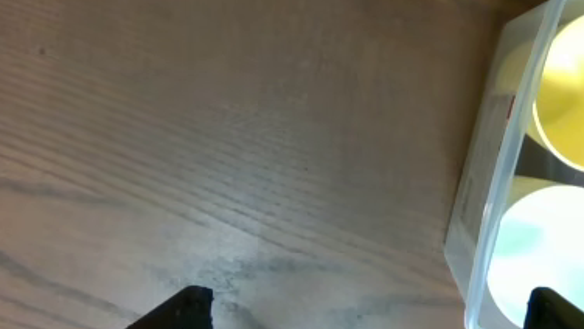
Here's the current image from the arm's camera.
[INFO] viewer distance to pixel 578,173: 31.1 cm
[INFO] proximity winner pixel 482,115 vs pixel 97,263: Pixel 482,115
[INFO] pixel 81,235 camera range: 33.8 cm
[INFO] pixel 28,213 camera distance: 33.8 cm
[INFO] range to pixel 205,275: 33.9 cm
